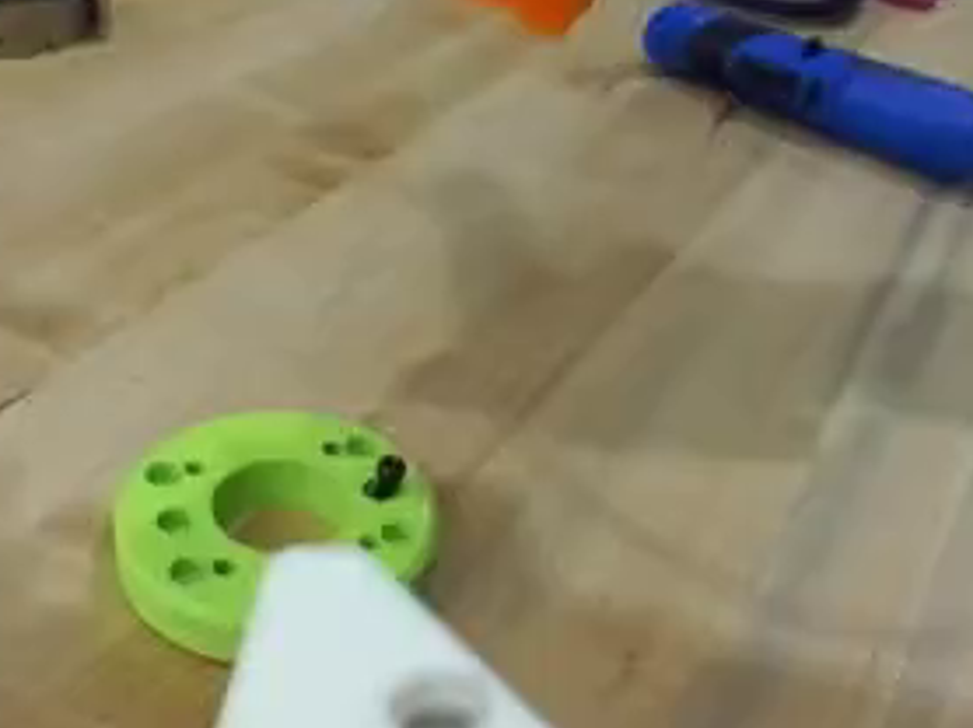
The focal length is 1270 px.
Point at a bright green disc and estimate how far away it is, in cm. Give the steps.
Position in the image: (257, 467)
Edge pixels: (124, 581), (380, 468)
Apparent size = sqrt((380 - 124)**2 + (581 - 468)**2) = 280 px
Real size ~ 7.8 cm
Depth = focal length * real size / apparent size = 1270 * 7.8 / 280 = 35.4 cm
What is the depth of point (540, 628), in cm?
36.7
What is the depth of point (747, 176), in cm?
61.9
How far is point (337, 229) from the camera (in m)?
0.512
